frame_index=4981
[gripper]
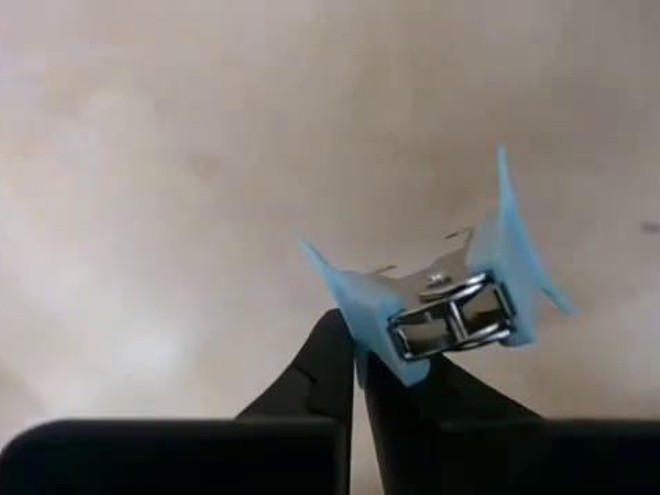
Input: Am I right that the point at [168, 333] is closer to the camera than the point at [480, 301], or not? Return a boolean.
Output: false
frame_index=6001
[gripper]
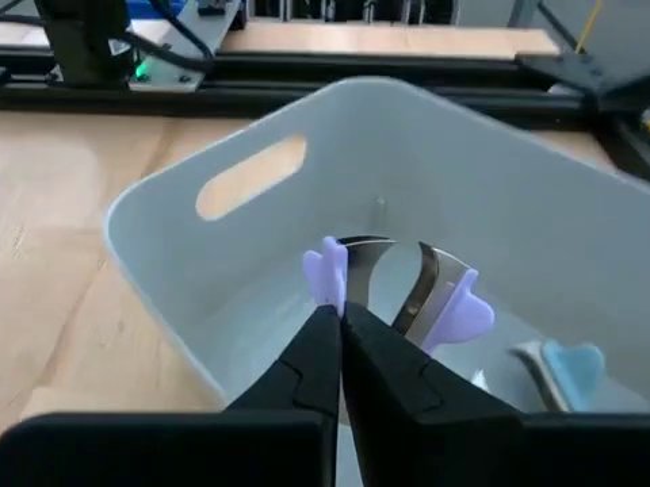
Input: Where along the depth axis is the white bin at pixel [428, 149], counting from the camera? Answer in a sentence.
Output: Measured from the camera, the white bin at pixel [428, 149] is 19.3 cm away.
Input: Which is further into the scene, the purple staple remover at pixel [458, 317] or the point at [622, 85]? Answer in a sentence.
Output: Of the purple staple remover at pixel [458, 317] and the point at [622, 85], the more remote from the camera is the point at [622, 85].
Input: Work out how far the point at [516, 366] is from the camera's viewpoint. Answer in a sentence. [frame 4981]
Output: The camera sees the point at [516, 366] at a depth of 14.0 cm.
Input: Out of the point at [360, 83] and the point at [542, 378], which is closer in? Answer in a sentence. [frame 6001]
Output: Comparing how far the point at [360, 83] and the point at [542, 378] are from the camera, the nearer is the point at [542, 378].
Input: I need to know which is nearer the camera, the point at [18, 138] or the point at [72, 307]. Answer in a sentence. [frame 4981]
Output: The point at [18, 138] and the point at [72, 307] differ in depth, and the closer of them is the point at [18, 138].
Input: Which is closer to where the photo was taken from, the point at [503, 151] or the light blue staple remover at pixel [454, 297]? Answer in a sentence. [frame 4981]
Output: Between the point at [503, 151] and the light blue staple remover at pixel [454, 297], the one closer to the camera is the light blue staple remover at pixel [454, 297].
